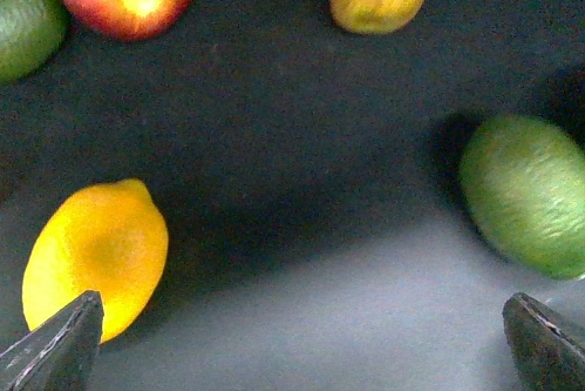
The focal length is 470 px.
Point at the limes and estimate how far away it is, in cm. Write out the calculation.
Pixel: (534, 194)
Endpoints: (503, 255), (567, 135)
Size in the image = √((567 - 503)² + (255 - 135)²) = 136 px
Real size ≈ 6.3 cm
Depth = focal length · real size / size in the image = 470 · 6.3 / 136 = 21.8 cm
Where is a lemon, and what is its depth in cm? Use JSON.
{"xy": [99, 256], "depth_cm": 21.3}
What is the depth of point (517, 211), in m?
0.213
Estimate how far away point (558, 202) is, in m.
0.208
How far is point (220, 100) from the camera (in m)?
0.288
